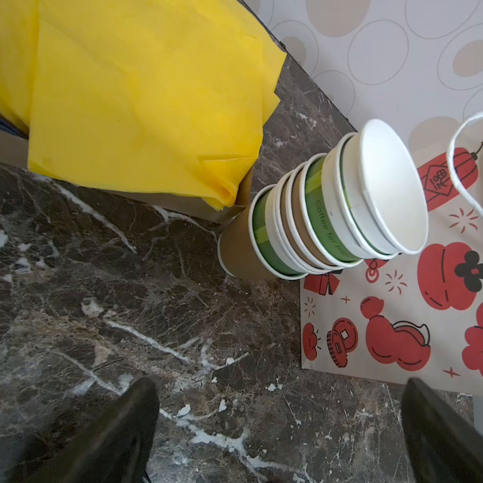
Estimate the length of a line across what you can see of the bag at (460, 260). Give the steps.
Actual size ≈ 21.3 cm
Edge pixels: (460, 128), (460, 391)
Size in the image = 391 - 128 = 263 px
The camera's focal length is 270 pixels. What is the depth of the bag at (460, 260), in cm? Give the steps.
Distance = focal length × actual size / size in the image = 270 × 21.3 / 263 = 21.9 cm
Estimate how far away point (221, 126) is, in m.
0.285
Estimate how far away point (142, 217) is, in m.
0.264
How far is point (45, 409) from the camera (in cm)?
19.3
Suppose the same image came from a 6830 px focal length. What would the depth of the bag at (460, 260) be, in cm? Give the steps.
Distance = focal length × actual size / size in the image = 6830 × 21.3 / 263 = 553.2 cm
